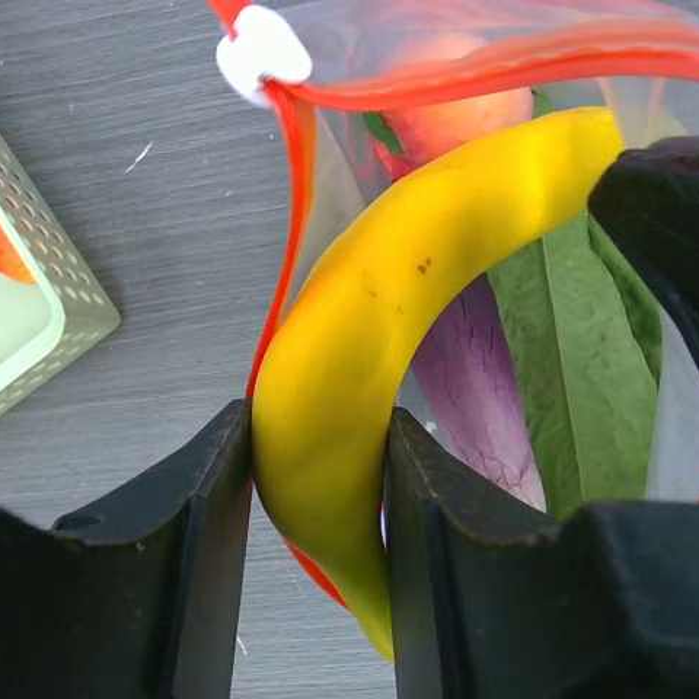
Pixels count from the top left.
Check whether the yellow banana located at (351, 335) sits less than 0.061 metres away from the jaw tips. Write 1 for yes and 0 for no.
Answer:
1
